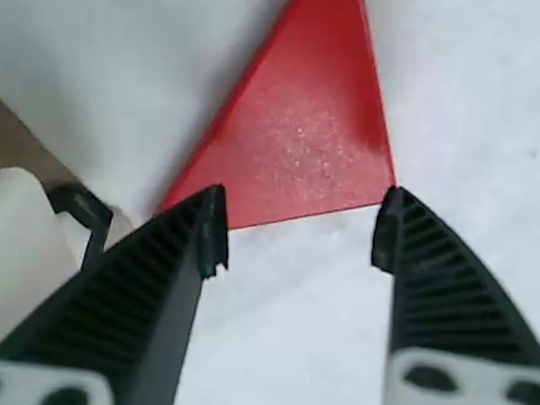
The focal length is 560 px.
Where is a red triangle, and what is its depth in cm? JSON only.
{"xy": [297, 147], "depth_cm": 14.1}
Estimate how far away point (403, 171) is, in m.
0.148
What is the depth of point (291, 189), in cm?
14.7
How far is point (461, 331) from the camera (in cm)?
8.6
